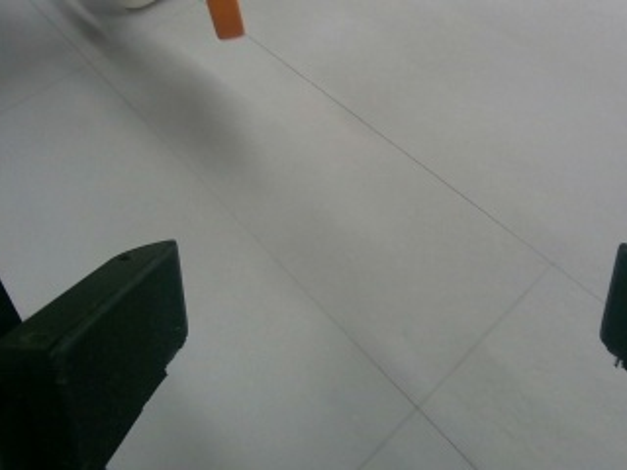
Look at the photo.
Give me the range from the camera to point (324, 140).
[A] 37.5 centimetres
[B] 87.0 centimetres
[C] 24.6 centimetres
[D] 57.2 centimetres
C
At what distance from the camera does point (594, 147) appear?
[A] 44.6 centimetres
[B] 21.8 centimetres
B
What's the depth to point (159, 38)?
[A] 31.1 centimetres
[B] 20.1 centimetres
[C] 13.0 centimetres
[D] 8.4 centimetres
A
